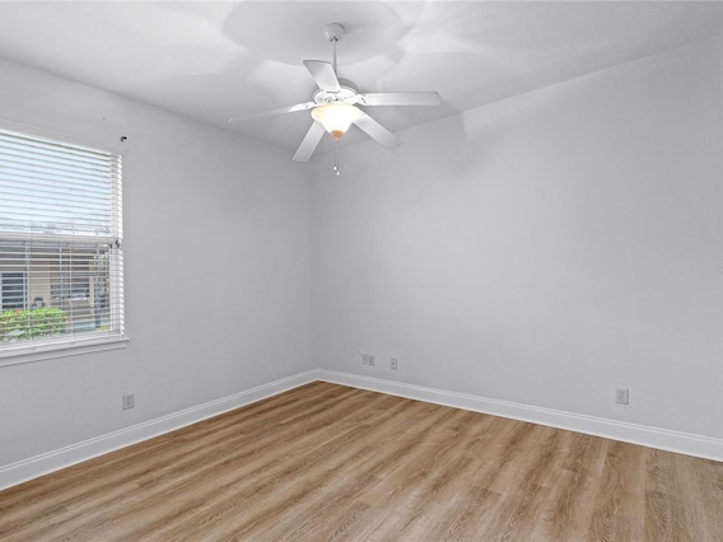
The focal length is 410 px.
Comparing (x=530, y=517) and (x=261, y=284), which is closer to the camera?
(x=530, y=517)

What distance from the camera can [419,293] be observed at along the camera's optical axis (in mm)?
3959

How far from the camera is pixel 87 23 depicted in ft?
7.29

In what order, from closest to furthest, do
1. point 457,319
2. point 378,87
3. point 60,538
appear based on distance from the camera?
point 60,538 < point 378,87 < point 457,319

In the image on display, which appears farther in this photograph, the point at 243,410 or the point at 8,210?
the point at 243,410

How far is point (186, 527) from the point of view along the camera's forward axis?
6.66ft

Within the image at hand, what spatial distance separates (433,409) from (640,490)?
5.44 ft

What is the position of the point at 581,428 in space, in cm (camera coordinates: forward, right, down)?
(309, 163, 117)

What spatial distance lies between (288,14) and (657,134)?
2.48 m

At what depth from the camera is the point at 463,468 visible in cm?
257

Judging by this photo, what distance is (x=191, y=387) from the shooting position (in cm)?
351

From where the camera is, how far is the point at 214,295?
12.2ft

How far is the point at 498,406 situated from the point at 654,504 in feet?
4.54

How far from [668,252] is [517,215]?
3.43ft

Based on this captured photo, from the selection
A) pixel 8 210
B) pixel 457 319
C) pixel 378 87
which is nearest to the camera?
pixel 8 210

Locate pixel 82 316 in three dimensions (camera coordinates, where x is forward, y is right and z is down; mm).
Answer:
(2879, -1954, 317)

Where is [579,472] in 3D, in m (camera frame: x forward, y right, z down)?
(2.49, 1.31, 1.21)

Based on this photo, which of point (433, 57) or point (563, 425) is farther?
point (563, 425)

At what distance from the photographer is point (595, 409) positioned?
304cm

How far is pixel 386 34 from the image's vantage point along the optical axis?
2392 millimetres

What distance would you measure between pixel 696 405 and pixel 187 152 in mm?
4183

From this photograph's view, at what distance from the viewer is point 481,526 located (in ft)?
6.59

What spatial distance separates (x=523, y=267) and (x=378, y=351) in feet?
5.53
